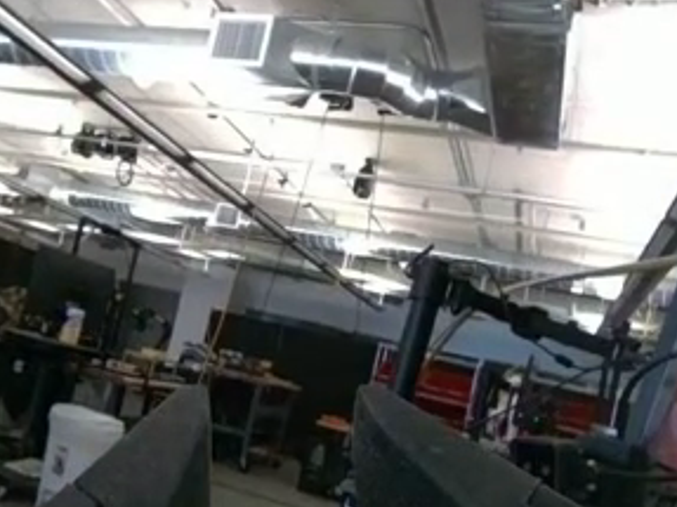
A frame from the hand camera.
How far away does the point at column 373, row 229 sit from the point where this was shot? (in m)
It's 6.056 meters away.
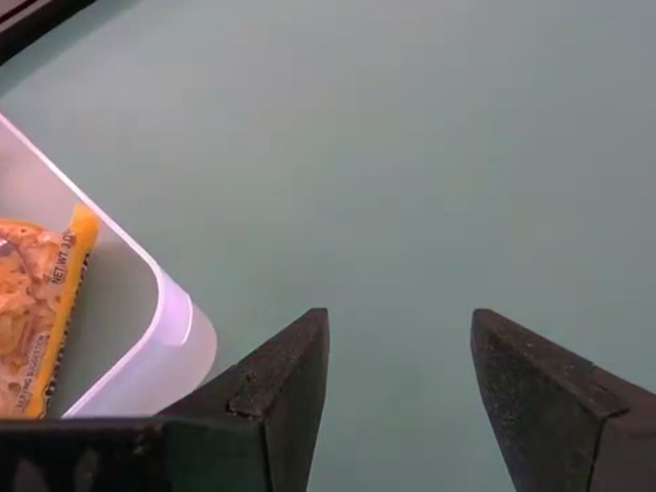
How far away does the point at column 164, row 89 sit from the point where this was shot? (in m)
It's 0.253 meters away.
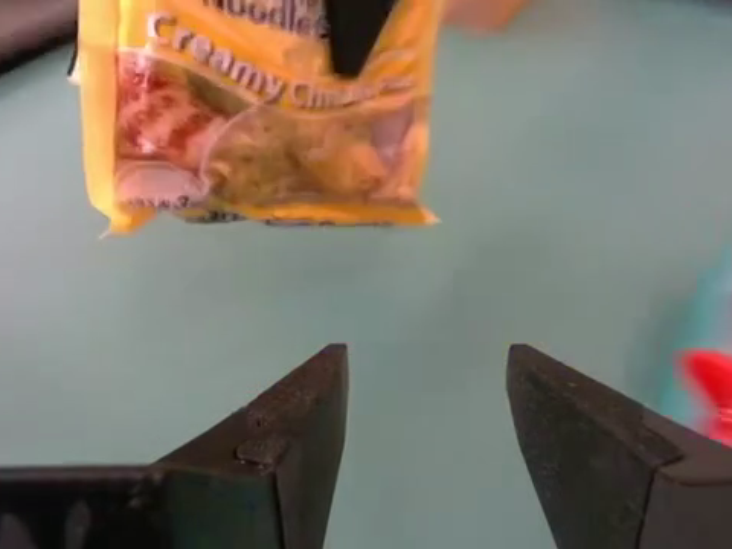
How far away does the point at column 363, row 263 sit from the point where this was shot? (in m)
It's 0.258 meters away.
